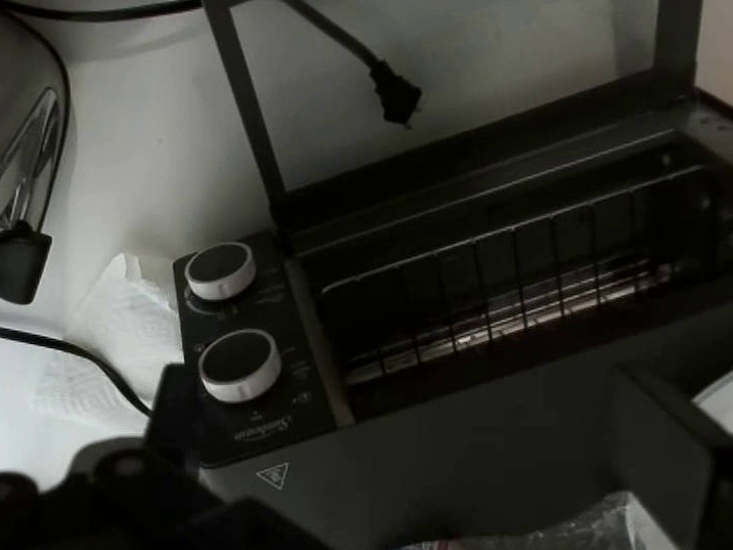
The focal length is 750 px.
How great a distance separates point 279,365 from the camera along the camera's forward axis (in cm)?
37.9

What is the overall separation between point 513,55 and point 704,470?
15.89 inches

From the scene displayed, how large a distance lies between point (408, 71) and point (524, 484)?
0.845 feet

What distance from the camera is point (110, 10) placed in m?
0.426

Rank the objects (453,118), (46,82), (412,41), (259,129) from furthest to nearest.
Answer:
(453,118) > (412,41) > (259,129) > (46,82)

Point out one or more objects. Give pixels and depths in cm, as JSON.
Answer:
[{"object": "larger-looking knob", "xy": [240, 366], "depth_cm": 37.2}]

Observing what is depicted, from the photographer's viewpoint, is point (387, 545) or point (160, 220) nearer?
point (387, 545)

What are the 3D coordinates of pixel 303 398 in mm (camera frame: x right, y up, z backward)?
(-31, -62, -370)

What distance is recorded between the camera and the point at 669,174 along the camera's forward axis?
475 mm

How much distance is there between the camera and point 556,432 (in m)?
0.385

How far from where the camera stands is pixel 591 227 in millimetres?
478

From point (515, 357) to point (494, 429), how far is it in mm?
37

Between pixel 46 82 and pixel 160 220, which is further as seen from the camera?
pixel 160 220

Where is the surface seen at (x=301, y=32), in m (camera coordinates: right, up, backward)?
(-0.040, 0.145, -0.456)

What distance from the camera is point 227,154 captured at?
1.585 feet

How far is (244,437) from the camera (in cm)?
35.5

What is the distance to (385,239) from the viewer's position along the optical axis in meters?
0.476

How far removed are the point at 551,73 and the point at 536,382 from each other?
0.764ft
